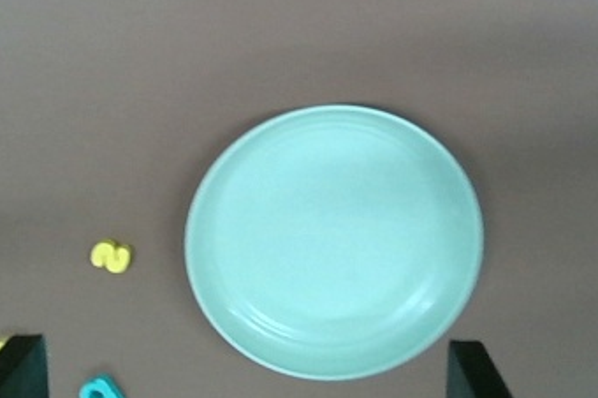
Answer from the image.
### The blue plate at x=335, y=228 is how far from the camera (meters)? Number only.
0.475

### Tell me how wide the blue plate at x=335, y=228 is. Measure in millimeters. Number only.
199

